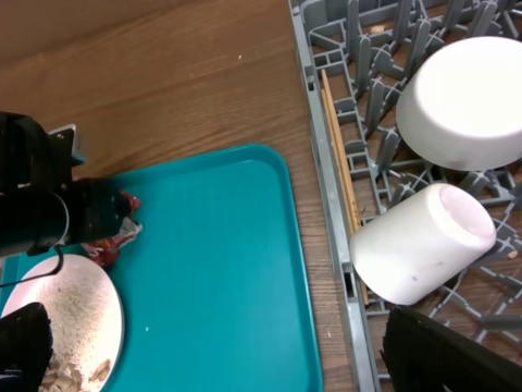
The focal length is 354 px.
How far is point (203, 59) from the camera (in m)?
0.519
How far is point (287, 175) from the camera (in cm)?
39.7
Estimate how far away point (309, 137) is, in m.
0.422
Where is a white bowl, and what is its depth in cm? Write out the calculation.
Location: (475, 104)
Edge pixels: (450, 167), (502, 37)
Size in the image = sqrt((502 - 450)^2 + (167 - 37)^2) = 140 px
True size: about 11.2 cm
Depth = focal length * true size / size in the image = 354 * 11.2 / 140 = 28.3 cm
